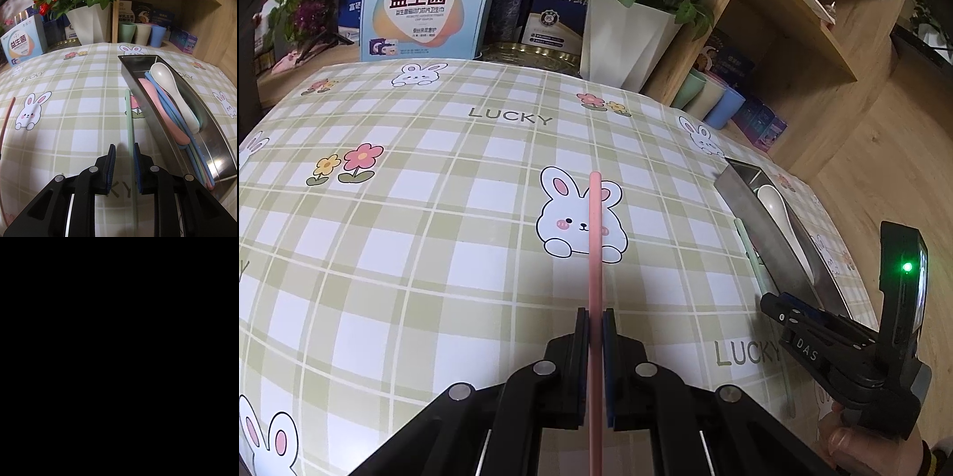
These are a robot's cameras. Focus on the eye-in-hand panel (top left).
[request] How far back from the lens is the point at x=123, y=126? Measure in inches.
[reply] About 6.2 in
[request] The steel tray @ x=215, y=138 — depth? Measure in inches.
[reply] About 4.6 in
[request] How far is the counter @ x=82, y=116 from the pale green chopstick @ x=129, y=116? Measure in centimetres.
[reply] About 7.2 cm
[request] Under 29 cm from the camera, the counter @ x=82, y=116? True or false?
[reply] True
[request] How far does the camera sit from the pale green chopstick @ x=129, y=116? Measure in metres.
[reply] About 0.167 m
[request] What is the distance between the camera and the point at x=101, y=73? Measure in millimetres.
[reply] About 231 mm
